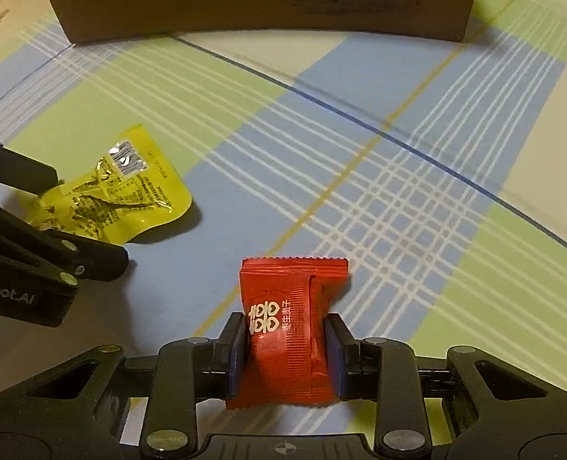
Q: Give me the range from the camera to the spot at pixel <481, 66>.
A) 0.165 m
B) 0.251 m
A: B) 0.251 m
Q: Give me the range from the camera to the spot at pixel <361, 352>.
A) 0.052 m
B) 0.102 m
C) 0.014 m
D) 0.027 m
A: B) 0.102 m
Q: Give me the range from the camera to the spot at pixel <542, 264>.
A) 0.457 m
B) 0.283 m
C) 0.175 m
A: C) 0.175 m
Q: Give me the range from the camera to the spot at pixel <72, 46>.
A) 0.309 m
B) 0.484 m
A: A) 0.309 m
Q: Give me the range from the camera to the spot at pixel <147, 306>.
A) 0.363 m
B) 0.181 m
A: B) 0.181 m
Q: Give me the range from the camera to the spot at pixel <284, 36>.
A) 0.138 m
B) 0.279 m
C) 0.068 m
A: B) 0.279 m
